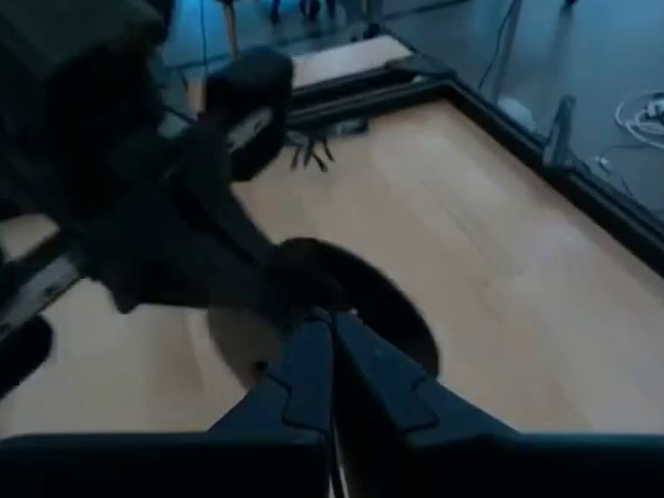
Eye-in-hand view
- farther target (the surface at (648, 346), the surface at (319, 368)): The surface at (648, 346)
- farther target (the surface at (188, 418), the surface at (319, 381)): The surface at (188, 418)
- farther target (the surface at (172, 412), the surface at (125, 141)): The surface at (172, 412)
- line length the surface at (319, 381) to the surface at (188, 418): 26.6cm
- the surface at (319, 368) to the surface at (648, 346) straight line: 34.2cm
- depth to the surface at (429, 386): 7.3cm
- the surface at (125, 141)–the surface at (429, 386) distance: 15.2cm
